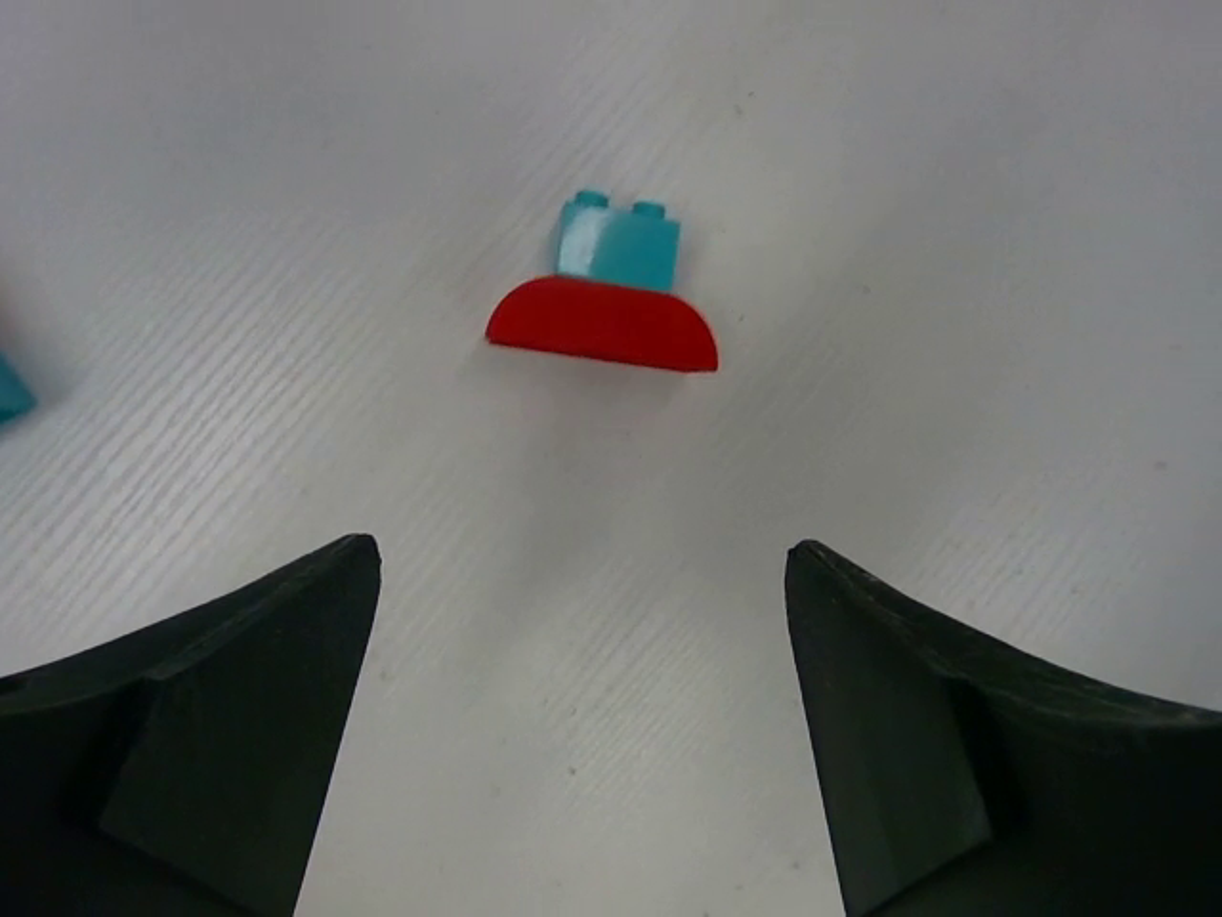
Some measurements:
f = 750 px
Looking at the picture, what's the actual width of the teal-blue lego at (608, 247)?
2.0 cm

How wide is the red arched lego at (569, 316) where the fingers would close on it?
1.9 cm

What's the z-distance of the red arched lego at (569, 316) from the camera?
19.3 cm

So which is larger, the teal-blue lego at (608, 247) or else the red arched lego at (569, 316)?
the red arched lego

